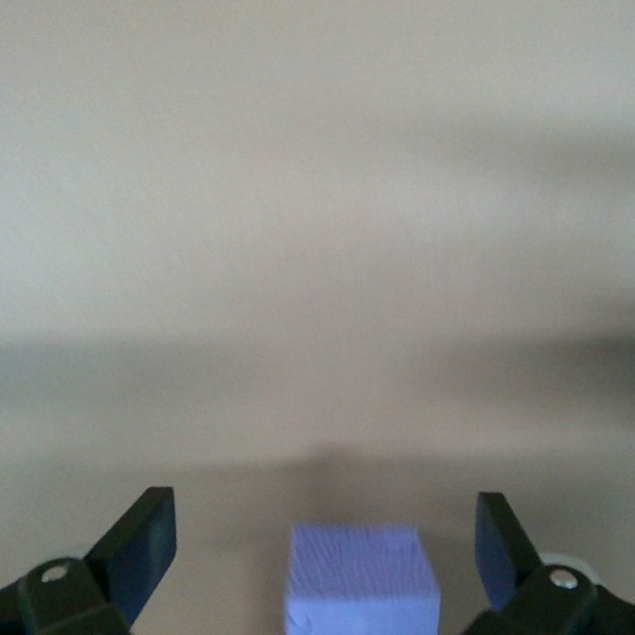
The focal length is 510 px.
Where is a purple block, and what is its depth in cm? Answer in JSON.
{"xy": [361, 578], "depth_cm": 19.9}
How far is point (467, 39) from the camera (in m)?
0.24
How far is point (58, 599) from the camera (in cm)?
9.5
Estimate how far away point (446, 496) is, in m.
0.26
